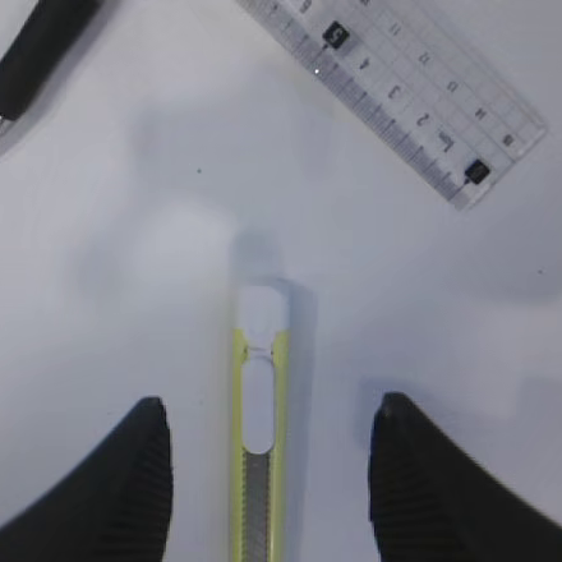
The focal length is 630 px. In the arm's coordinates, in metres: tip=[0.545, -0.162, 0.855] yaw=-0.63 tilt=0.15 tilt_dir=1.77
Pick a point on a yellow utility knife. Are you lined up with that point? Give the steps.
Yellow utility knife: at (263, 303)
Where the gripper would land: (283, 322)
Error right in the picture ≈ -0.005 m
Error up in the picture ≈ 0.005 m
Picture right, in the arm's axes = (cos(yaw), sin(yaw)) = (cos(-0.63), sin(-0.63)) = (0.808, -0.589)
Picture up, in the arm's axes = (-sin(yaw), cos(yaw)) = (0.589, 0.808)
Move = error right · picture right + error up · picture up = -0.005 · (0.808, -0.589) + 0.005 · (0.589, 0.808) = (-0.001, 0.007) m
New position = tip + move = (0.545, -0.162) + (-0.001, 0.007) = (0.544, -0.155) m
Length of the move = √((-0.001)² + 0.007²) = 0.007 m
Lined up (within 0.02 m)? 0.007 < 0.02, so yes
